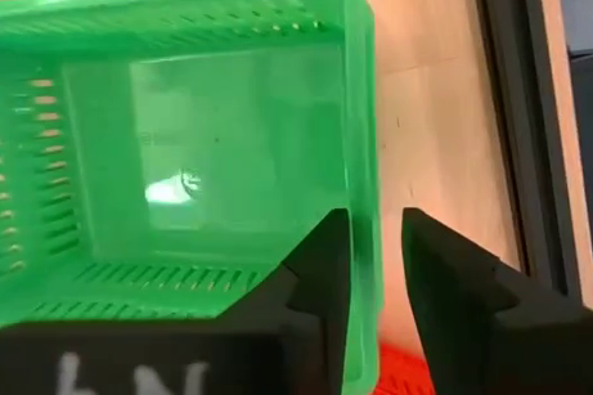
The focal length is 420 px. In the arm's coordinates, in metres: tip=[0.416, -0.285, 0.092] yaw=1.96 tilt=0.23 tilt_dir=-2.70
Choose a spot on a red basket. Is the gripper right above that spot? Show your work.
Red basket: at (404, 369)
Where the gripper would land: (373, 233)
Offset right in the image ≈ 0.025 m
Offset up in the image ≈ -0.104 m
Image right, in the arm's axes = (cos(yaw), sin(yaw)) = (cos(1.96), sin(1.96)) = (-0.379, 0.925)
Image up, in the arm's axes = (-sin(yaw), cos(yaw)) = (-0.925, -0.379)
Move = offset right * image right + offset up * image up = 0.025 * (-0.379, 0.925) + (-0.104) * (-0.925, -0.379) = (0.087, 0.063) m
Target = tip + move = (0.416, -0.285) + (0.087, 0.063) = (0.503, -0.222) m
Length of the move = sqrt(0.087^2 + 0.063^2) = 0.107 m
Lined up (within 0.02 m)? 0.107 >= 0.02, so no
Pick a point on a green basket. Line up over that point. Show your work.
Green basket: at (149, 107)
Where the gripper would land: (373, 233)
Offset right in the image ≈ -0.096 m
Offset up in the image ≈ 0.033 m
Image right, in the arm's axes = (cos(yaw), sin(yaw)) = (cos(1.96), sin(1.96)) = (-0.379, 0.925)
Image up, in the arm's axes = (-sin(yaw), cos(yaw)) = (-0.925, -0.379)
Move = offset right * image right + offset up * image up = -0.096 * (-0.379, 0.925) + 0.033 * (-0.925, -0.379) = (0.006, -0.101) m
Target = tip + move = (0.416, -0.285) + (0.006, -0.101) = (0.422, -0.386) m
Length of the move = sqrt(0.006^2 + (-0.101)^2) = 0.101 m
Lined up before moving (within 0.02 m)? 0.101 >= 0.02, so no
